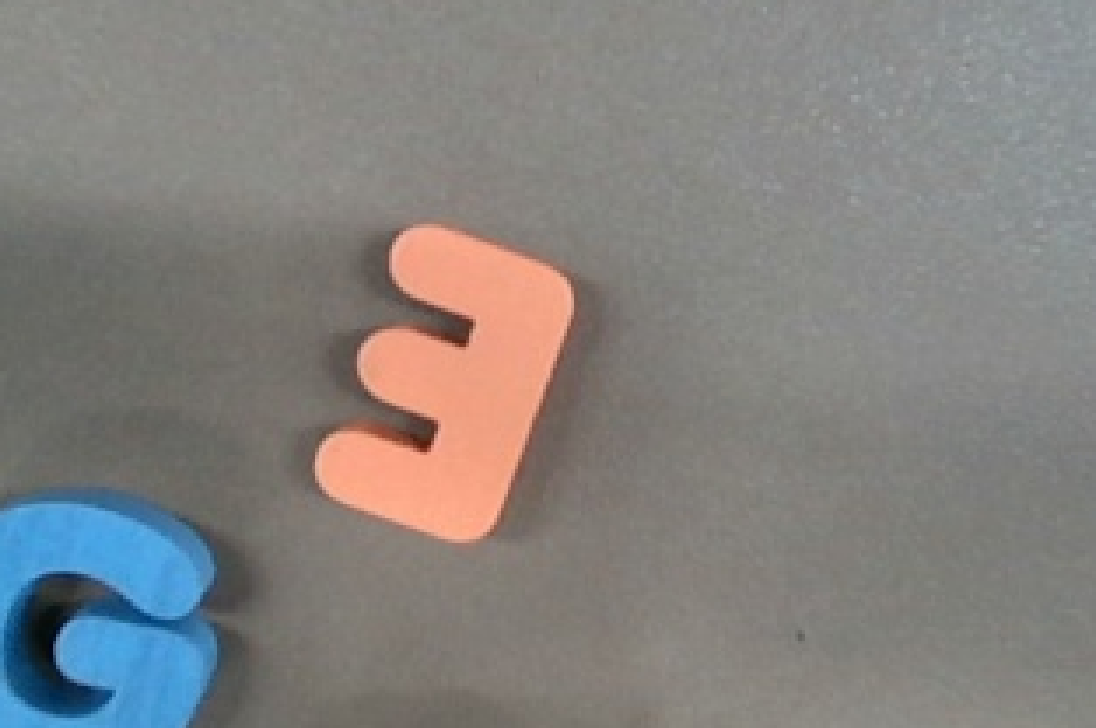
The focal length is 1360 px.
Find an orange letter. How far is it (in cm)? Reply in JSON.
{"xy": [477, 386], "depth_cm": 14.4}
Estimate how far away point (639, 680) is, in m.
0.15
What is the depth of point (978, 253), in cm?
15.1
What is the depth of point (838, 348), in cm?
15.2
